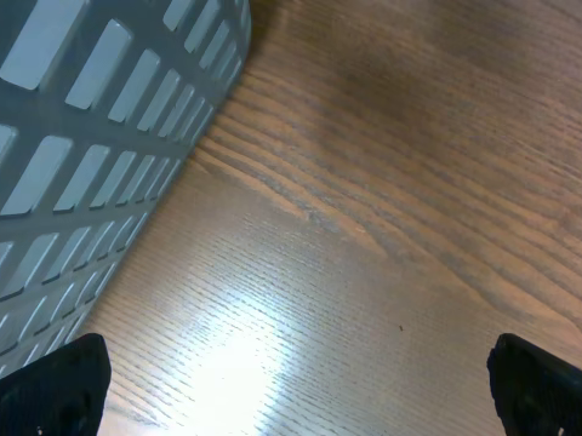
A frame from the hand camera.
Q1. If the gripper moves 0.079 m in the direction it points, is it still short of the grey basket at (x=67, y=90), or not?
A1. no

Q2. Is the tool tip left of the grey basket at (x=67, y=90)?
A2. no

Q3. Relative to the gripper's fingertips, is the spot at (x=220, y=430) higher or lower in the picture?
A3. lower

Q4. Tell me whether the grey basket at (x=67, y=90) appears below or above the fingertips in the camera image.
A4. above

